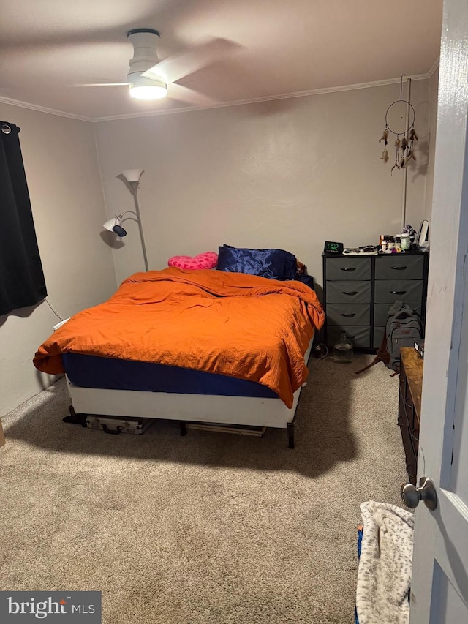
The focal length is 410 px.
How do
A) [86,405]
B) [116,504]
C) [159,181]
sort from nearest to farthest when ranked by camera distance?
[116,504]
[86,405]
[159,181]

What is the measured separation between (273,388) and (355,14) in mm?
1933

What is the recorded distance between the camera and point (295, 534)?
184cm

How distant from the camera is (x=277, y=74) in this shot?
303 cm

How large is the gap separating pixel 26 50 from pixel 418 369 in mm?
2703

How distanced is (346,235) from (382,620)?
3176mm

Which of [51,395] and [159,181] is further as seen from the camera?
[159,181]

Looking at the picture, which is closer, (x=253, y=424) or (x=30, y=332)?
(x=253, y=424)

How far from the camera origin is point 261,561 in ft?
5.60

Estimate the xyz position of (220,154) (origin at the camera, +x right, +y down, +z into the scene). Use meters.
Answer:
(-0.13, -1.52, 3.98)

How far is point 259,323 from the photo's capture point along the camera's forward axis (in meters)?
2.56

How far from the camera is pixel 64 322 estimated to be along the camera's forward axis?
10.1ft

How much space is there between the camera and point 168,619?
1499 millimetres

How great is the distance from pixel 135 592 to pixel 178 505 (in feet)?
1.57

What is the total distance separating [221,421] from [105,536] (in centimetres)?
84

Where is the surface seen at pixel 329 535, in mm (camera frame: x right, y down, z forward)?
(421, 986, 1815)

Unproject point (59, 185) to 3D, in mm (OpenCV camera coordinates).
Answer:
(-1557, -1130, 3678)

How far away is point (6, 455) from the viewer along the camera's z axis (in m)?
2.57

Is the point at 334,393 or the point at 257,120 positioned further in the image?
the point at 257,120

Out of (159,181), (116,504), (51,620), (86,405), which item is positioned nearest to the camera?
(51,620)

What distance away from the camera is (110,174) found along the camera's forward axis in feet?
14.1

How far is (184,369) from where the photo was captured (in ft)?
7.75

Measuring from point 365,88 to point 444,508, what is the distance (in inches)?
144
